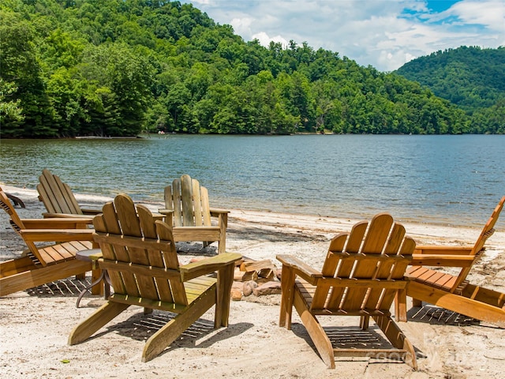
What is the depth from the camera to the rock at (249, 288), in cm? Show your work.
Edge pixels: (249, 280), (249, 295)
Actual size across the line of sight ≈ 16.2 cm
Apparent size = 295 - 280 = 15 px
Focal length ≈ 510 px
Depth = focal length × actual size / apparent size = 510 × 16.2 / 15 = 550.8 cm
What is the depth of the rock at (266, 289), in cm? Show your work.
Edge pixels: (252, 290), (281, 286)
Actual size across the line of sight ≈ 30.8 cm
Apparent size = √((281 - 252)² + (290 - 286)²) = 29 px
Depth = focal length × actual size / apparent size = 510 × 30.8 / 29 = 541.7 cm
